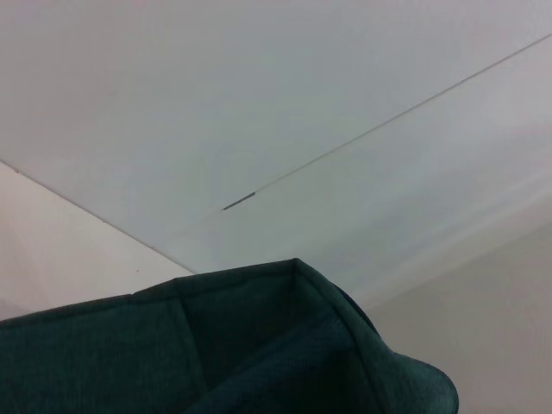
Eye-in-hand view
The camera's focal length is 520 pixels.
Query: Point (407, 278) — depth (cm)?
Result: about 127.3 cm
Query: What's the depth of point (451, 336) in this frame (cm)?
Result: about 134.4 cm
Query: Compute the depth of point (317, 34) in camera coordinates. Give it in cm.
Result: about 42.1 cm
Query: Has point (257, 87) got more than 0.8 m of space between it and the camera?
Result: no
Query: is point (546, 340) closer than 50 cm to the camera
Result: no
